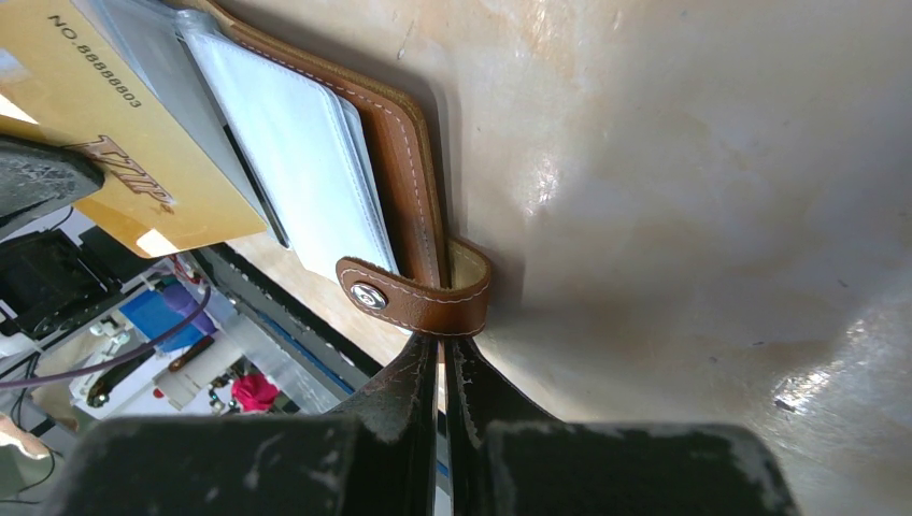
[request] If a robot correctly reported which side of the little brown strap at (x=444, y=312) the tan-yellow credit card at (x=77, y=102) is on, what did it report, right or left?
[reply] left
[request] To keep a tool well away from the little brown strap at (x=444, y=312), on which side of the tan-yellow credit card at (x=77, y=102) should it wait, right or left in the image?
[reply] left
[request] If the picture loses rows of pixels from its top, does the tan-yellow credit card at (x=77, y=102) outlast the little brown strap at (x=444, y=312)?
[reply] no
